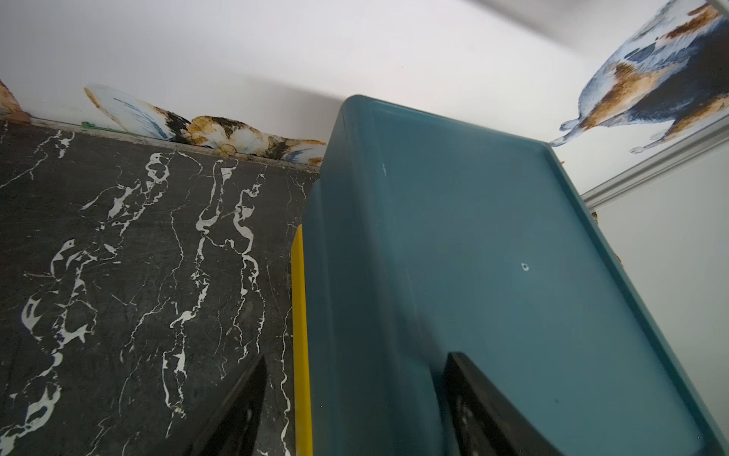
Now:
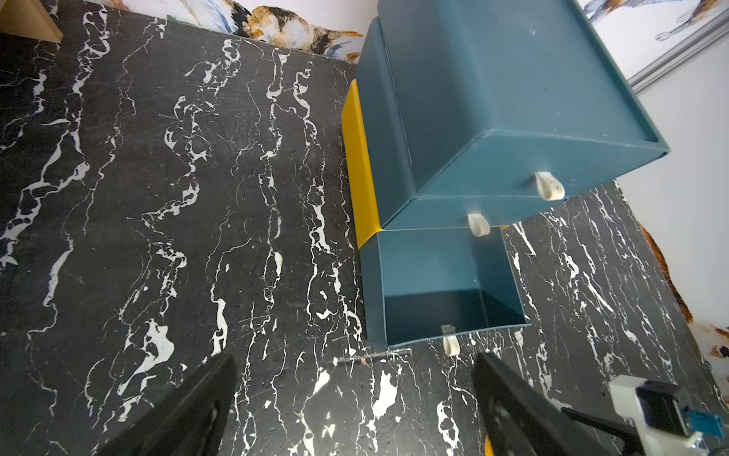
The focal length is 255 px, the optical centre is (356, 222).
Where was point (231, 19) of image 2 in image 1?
[166, 127]
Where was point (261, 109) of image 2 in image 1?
[185, 247]
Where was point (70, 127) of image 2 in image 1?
out of view
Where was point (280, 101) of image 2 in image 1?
[214, 232]
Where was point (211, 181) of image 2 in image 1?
[84, 377]
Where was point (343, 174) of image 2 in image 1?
[287, 333]
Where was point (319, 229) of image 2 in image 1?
hidden
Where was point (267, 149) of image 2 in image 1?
[184, 309]
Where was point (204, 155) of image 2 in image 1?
[82, 333]
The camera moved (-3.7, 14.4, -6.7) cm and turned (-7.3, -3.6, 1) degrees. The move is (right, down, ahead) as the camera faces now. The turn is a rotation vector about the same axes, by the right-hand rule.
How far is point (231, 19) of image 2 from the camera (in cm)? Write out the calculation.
Same point in image 1: (166, 127)
Lens distortion: small, but non-square pixels can throw off triangulation
Depth by eye ≈ 40.6 cm
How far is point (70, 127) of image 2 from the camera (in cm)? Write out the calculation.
Same point in image 1: out of view, so can't triangulate
Depth by eye ≈ 28.2 cm
